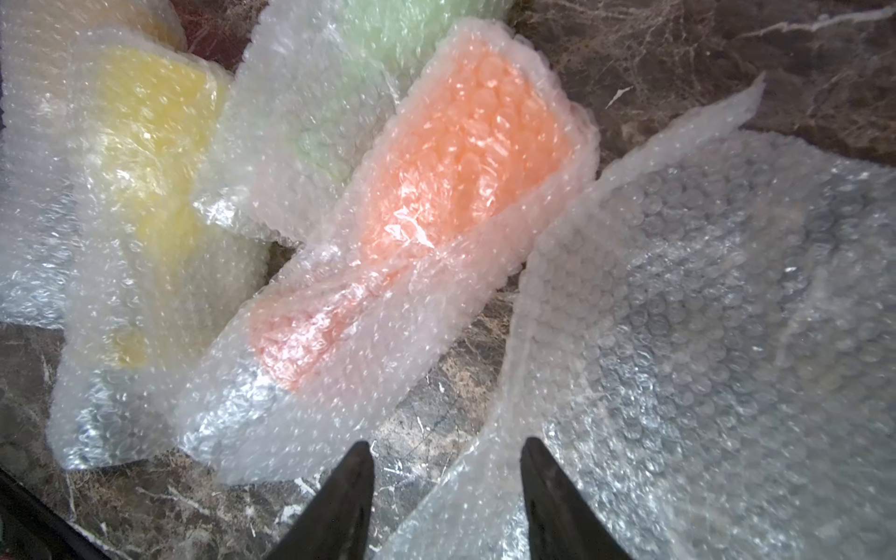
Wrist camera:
* **the bubble wrap sheet @ x=477, y=164 horizontal offset from tool tip:** 0.01 m right
* **approach-axis distance from fingertips to the bubble wrap sheet @ x=477, y=164:** 0.07 m
* **vertical error from the tool axis to the bubble wrap sheet @ x=477, y=164, wrist view:** 0.07 m up
